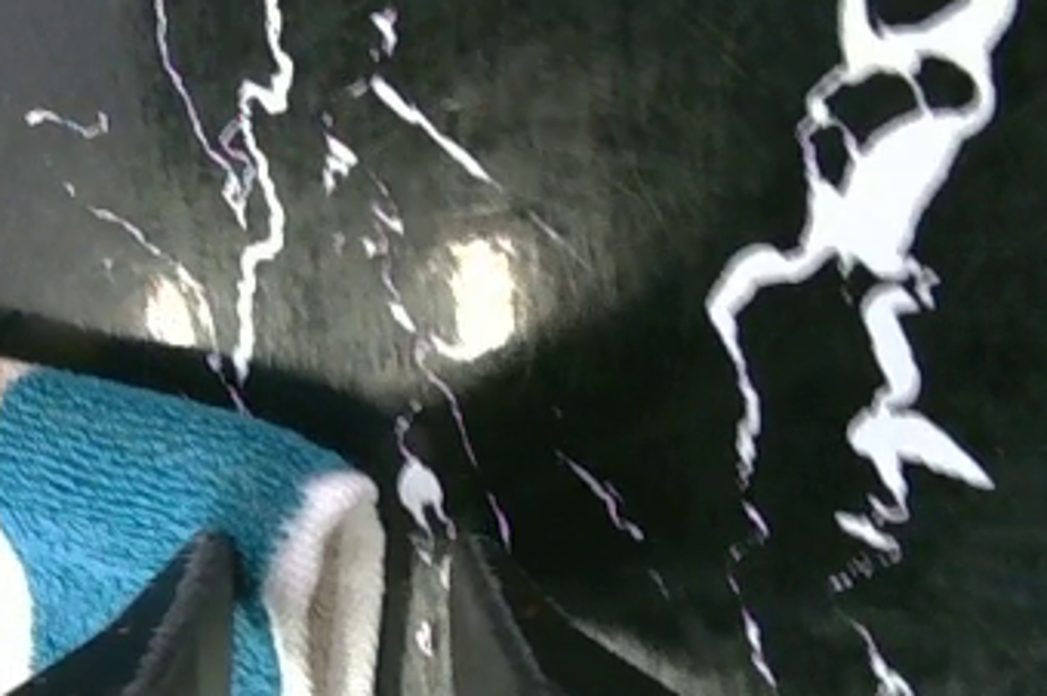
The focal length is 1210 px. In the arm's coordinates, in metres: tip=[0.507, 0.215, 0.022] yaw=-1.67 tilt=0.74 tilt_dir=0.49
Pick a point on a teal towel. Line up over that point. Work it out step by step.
Teal towel: pixel (50, 537)
Going straight down, the gripper lands at: (339, 564)
Error right in the picture ~ -0.043 m
Error up in the picture ~ -0.003 m
Picture right, in the arm's axes = (cos(yaw), sin(yaw)) = (cos(-1.67), sin(-1.67)) = (-0.099, -0.995)
Picture up, in the arm's axes = (-sin(yaw), cos(yaw)) = (0.995, -0.099)
Move = error right * picture right + error up * picture up = -0.043 * (-0.099, -0.995) + (-0.003) * (0.995, -0.099) = (0.001, 0.043) m
Goal = tip + move = (0.507, 0.215) + (0.001, 0.043) = (0.508, 0.258) m
Distance to move = sqrt(0.001**2 + 0.043**2) = 0.043 m
Lined up already (within 0.02 m)? 0.043 >= 0.02, so no
